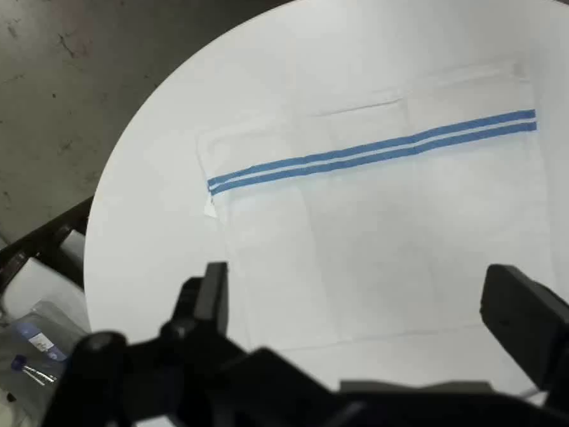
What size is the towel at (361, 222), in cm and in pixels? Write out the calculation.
True span ≈ 41.4 cm
Opposite edges: (229, 256), (544, 176)
Span in the image = √((544 - 229)² + (256 - 176)²) = 325 px
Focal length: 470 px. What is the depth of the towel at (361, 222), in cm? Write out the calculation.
Distance = focal length × true span / span in the image = 470 × 41.4 / 325 = 59.9 cm
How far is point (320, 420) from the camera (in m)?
0.080
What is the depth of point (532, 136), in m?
0.540
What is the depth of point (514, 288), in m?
0.140
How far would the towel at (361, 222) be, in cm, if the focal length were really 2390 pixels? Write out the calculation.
Distance = focal length × true span / span in the image = 2390 × 41.4 / 325 = 304.4 cm
